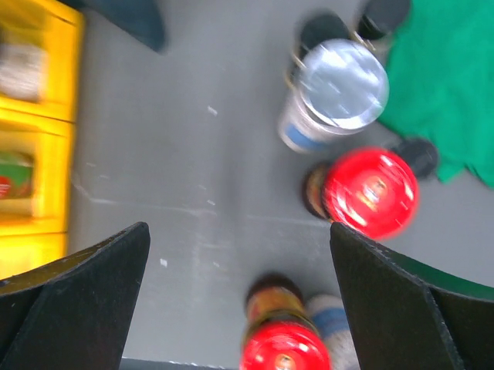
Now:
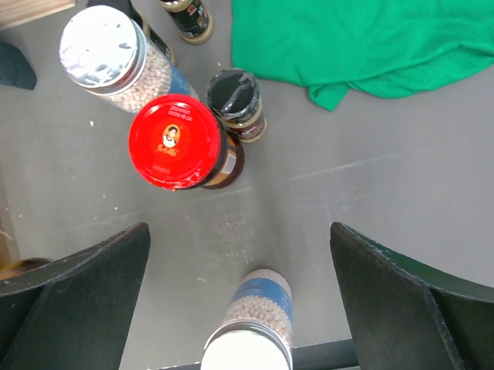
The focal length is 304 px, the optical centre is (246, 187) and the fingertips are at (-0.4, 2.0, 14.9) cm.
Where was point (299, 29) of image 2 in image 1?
[447, 102]
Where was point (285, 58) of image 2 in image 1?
[426, 122]
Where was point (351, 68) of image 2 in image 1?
[479, 154]
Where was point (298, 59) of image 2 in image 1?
[436, 128]
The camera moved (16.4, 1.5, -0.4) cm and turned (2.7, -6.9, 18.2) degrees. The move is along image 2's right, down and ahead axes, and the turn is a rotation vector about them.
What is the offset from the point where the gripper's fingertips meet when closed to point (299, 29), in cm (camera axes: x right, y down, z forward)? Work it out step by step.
Match in image 1: (447, 102)
Lens distortion: small
With the camera's turn undone = (447, 102) rotated by (-2.7, 6.9, -18.2) degrees = (461, 42)
Disparity in x = 461 - 299 = 162 px
Pixels from centre = 461 - 246 = 215 px
Depth = (focal length * move right - pixels from centre * move ahead) / disparity = (304 * 16.4 - 215 * (-0.4)) / 162 = (4985.6 - (-86)) / 162 = 5071.6 / 162 = 31.3 cm
Right of the camera ≈ 5.5 cm
Down from the camera ≈ -16.4 cm
From the fingertips = (right, down, depth) - fingertips = (5.5, -16.4, 31.3) - (-0.4, 2.0, 14.9) = (5.9, -18.4, 16.4) cm
Between the fingers? no
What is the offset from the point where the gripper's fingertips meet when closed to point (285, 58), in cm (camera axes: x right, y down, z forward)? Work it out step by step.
Match in image 1: (426, 122)
Lens distortion: small
With the camera's turn undone = (426, 122) rotated by (-2.7, 6.9, -18.2) degrees = (446, 70)
Disparity in x = 446 - 285 = 161 px
Pixels from centre = 446 - 246 = 200 px
Depth = (focal length * move right - pixels from centre * move ahead) / disparity = (304 * 16.4 - 200 * (-0.4)) / 161 = (4985.6 - (-80)) / 161 = 5065.6 / 161 = 31.5 cm
Right of the camera = (x - centre x) * depth / focal length = (285 - 246) * 31.5 / 304 = 4.0 cm
Down from the camera = (y - centre y) * depth / focal length = (58 - 187) * 31.5 / 304 = -13.4 cm
From the fingertips = (right, down, depth) - fingertips = (4.0, -13.4, 31.5) - (-0.4, 2.0, 14.9) = (4.4, -15.4, 16.6) cm
Between the fingers? no
